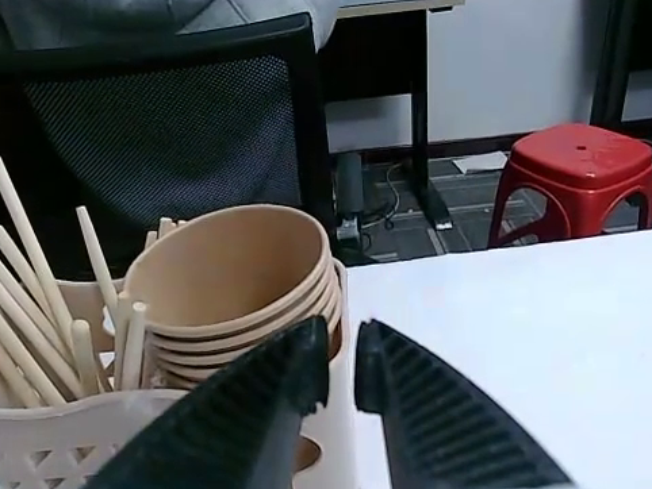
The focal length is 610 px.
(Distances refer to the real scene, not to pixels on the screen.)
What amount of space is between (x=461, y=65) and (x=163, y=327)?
6.637ft

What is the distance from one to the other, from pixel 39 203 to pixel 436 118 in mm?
1676

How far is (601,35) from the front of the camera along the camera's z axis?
200.5 cm

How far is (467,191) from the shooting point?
6.548 feet

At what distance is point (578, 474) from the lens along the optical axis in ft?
1.100

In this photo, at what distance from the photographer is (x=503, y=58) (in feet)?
6.686

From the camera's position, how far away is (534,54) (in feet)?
6.665

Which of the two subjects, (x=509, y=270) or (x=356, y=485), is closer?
(x=356, y=485)

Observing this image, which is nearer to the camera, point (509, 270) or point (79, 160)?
point (509, 270)

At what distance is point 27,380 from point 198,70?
38.6cm

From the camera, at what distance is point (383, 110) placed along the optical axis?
6.839 ft

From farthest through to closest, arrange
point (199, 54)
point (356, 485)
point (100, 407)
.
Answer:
1. point (199, 54)
2. point (356, 485)
3. point (100, 407)

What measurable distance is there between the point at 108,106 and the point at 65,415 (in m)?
0.434

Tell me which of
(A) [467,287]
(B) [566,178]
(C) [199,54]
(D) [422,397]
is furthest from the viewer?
(B) [566,178]

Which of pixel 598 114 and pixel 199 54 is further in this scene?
pixel 598 114

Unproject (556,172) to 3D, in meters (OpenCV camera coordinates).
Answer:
(0.492, -0.155, 1.270)

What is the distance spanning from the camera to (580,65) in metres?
2.054

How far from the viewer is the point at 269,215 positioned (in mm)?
245

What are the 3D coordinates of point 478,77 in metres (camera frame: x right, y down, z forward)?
(0.523, -0.575, 2.067)

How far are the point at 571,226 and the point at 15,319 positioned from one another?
1218mm

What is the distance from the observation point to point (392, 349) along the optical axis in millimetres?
126

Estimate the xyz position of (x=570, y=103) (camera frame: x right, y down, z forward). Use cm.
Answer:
(87.2, -50.6, 212.6)

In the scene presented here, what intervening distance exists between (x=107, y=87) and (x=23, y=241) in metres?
0.344
